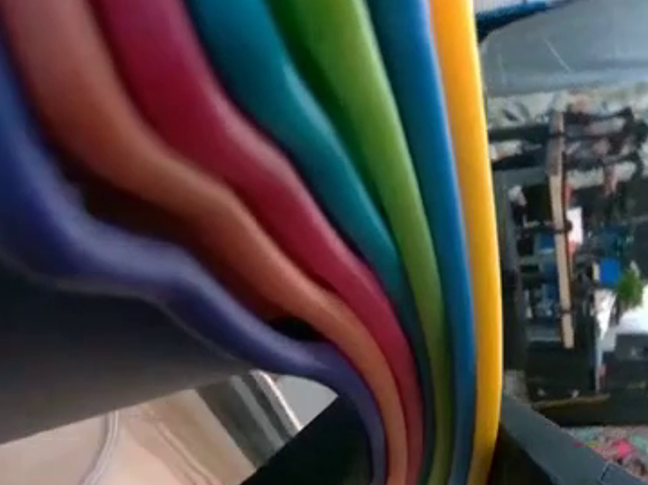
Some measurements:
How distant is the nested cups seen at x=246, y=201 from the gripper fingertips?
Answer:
The nested cups seen at x=246, y=201 sits 0.063 metres from the gripper's fingertips.
